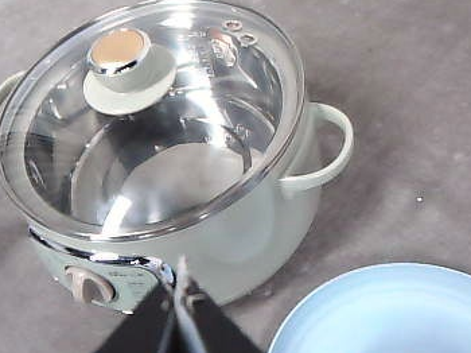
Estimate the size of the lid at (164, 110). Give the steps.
Real size: about 23.5 cm
Edges: (7, 190), (293, 46)
Size in pixels = sqrt((293 - 7)^2 + (190 - 46)^2) = 320 px
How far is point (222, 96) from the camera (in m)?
0.526
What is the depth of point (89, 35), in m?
0.478
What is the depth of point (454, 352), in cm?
42.1
